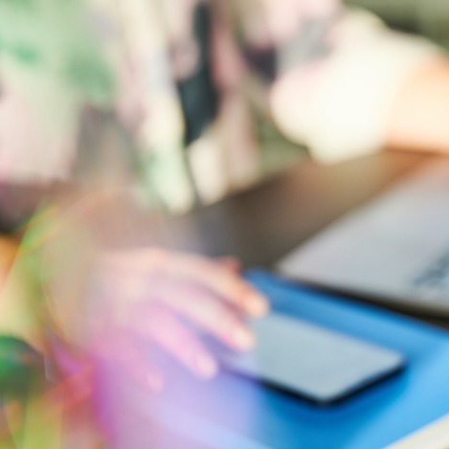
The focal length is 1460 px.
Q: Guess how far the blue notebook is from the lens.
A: Approximately 75.1 cm.
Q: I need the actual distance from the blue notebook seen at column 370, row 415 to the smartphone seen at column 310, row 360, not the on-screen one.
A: Approximately 6.0 cm.
